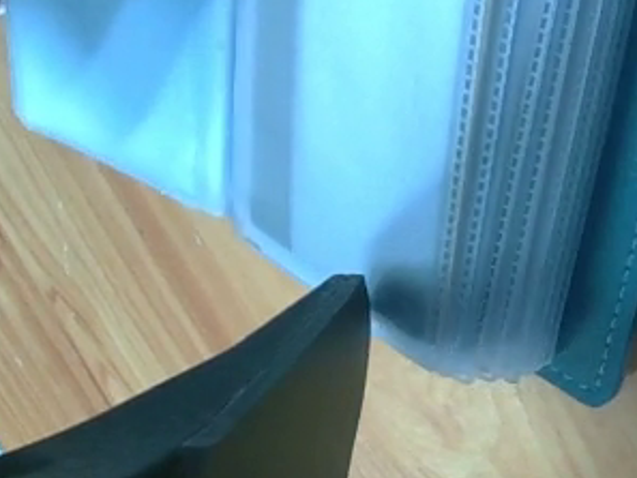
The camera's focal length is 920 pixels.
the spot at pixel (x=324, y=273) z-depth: 16.1 cm
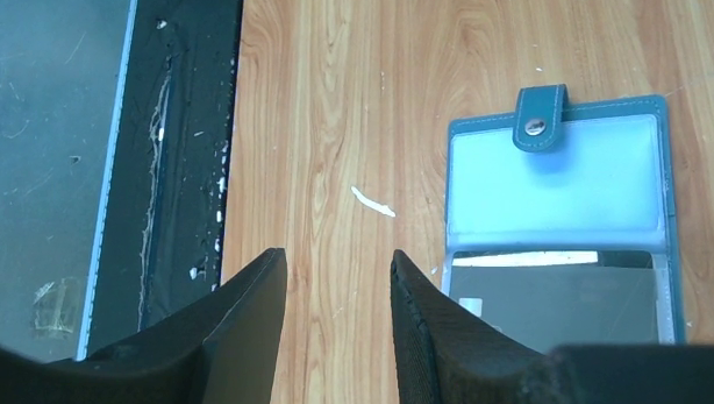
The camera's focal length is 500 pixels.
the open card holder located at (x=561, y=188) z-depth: 23.6 cm
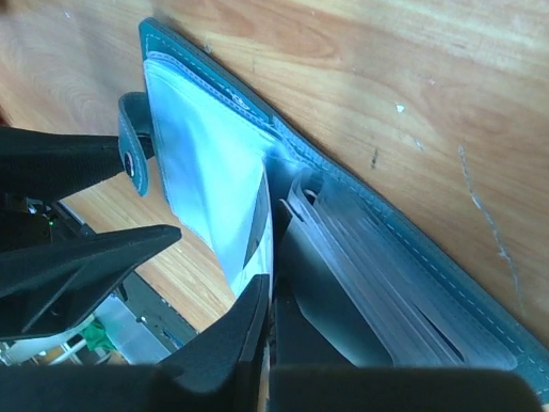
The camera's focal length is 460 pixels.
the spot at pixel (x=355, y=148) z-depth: 11.8 cm
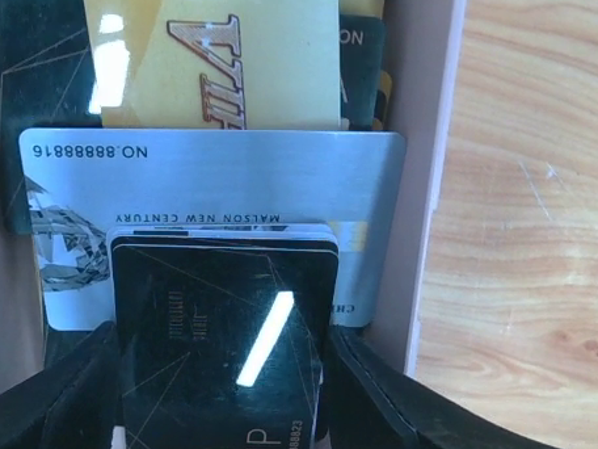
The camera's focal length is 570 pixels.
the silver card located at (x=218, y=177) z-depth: 13.0 cm
